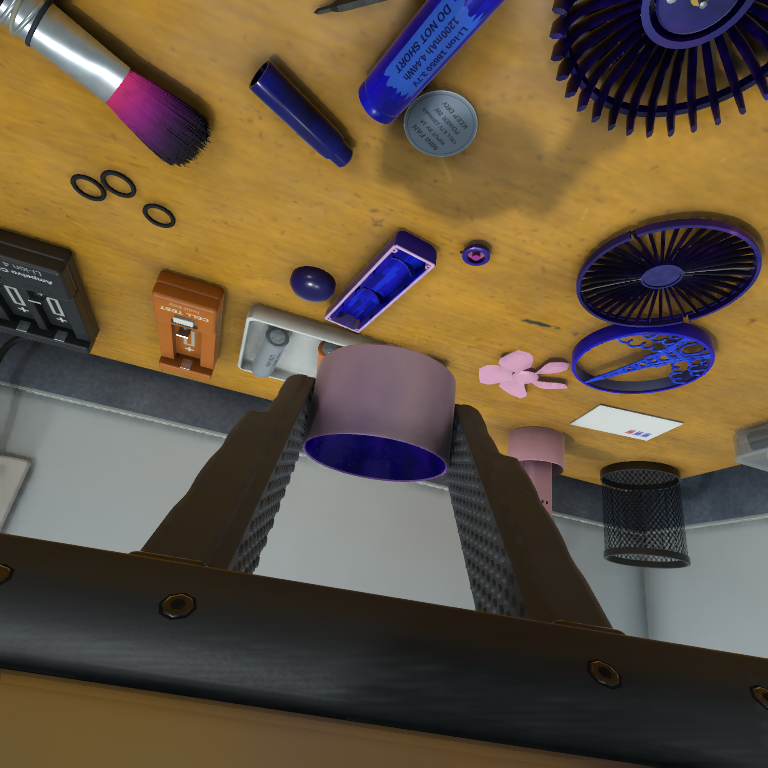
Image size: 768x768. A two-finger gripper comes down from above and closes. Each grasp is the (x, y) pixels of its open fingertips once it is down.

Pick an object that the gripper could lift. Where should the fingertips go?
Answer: [[340, 266], [409, 298]]

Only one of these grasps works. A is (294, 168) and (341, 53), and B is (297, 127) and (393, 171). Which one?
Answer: A

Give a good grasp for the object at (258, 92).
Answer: [[285, 134], [333, 88]]

